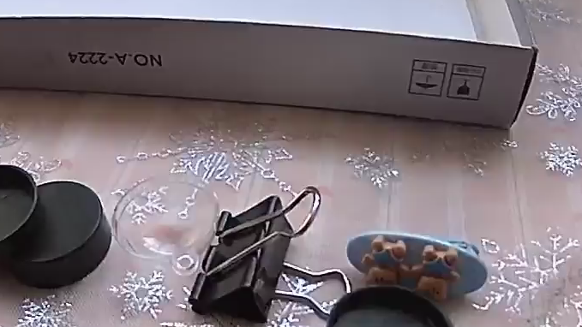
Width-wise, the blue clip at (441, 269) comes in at 0.015 metres.
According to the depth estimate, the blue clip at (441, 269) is 0.169 metres from the camera.
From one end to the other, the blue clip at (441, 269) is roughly 0.040 metres.
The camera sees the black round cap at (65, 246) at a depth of 0.167 metres.
